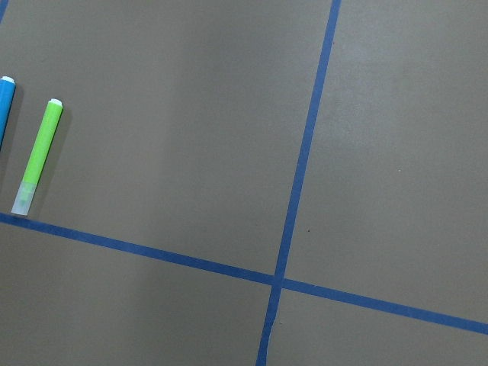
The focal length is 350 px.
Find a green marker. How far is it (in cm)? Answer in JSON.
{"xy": [42, 152], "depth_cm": 38.8}
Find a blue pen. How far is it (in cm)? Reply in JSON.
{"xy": [7, 107], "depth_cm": 40.1}
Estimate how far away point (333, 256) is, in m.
0.362
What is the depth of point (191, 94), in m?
0.400
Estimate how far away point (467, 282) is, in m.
0.350
